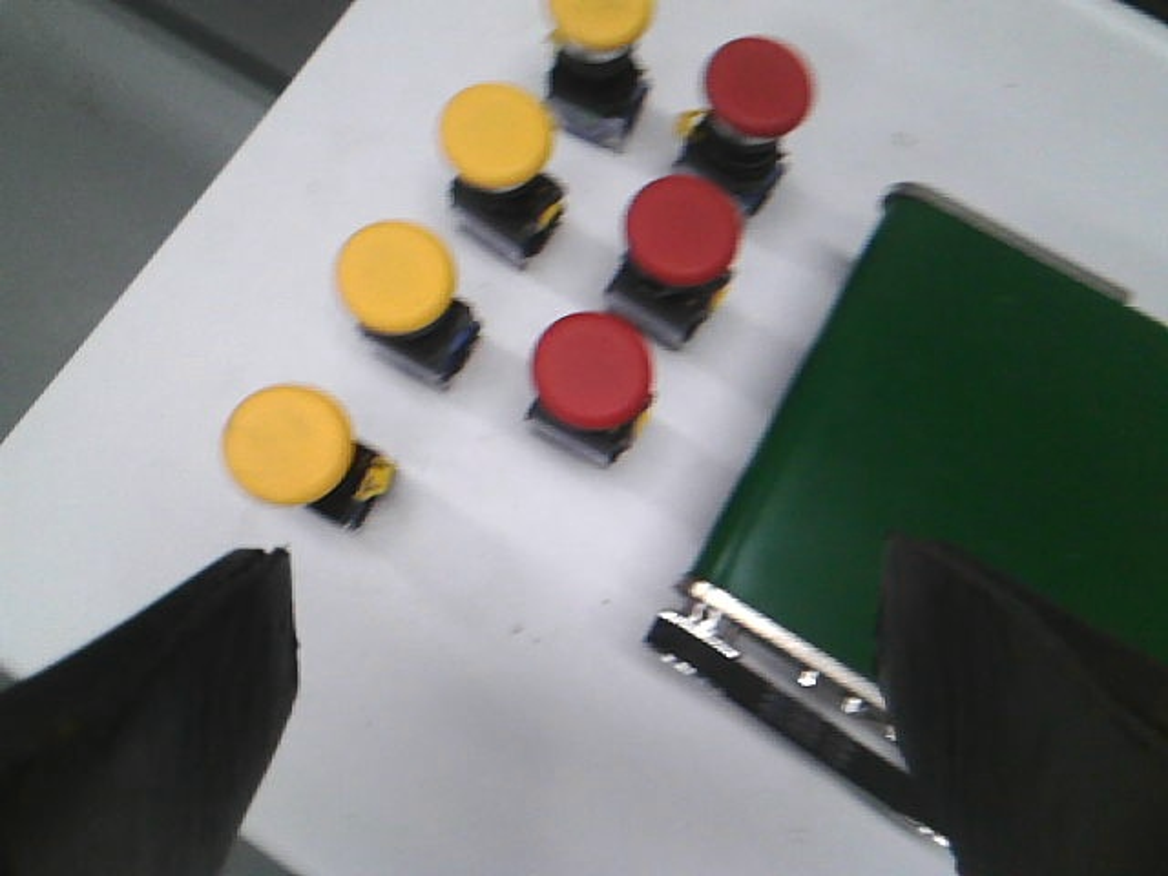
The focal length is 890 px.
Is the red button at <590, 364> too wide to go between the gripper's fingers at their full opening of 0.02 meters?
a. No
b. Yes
b
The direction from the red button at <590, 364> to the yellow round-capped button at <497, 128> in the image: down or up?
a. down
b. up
b
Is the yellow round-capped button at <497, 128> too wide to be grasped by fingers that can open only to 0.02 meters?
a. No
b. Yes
b
